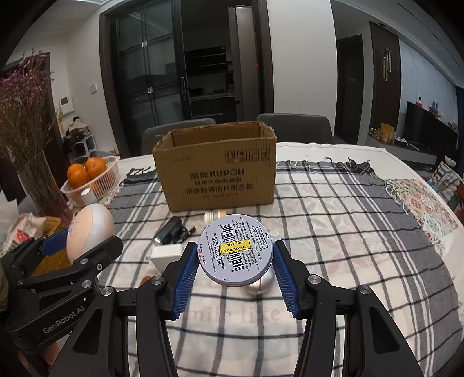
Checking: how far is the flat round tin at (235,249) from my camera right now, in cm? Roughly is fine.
I'd say 11 cm.
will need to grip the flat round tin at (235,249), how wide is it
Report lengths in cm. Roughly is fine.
Probably around 5 cm.
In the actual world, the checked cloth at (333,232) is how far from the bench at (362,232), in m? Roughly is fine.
Roughly 0.07 m.
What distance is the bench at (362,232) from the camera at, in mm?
I'd say 294 mm.
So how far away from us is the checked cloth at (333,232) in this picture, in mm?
Depth: 306 mm.
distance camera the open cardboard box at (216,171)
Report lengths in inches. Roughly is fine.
Looks like 13 in.
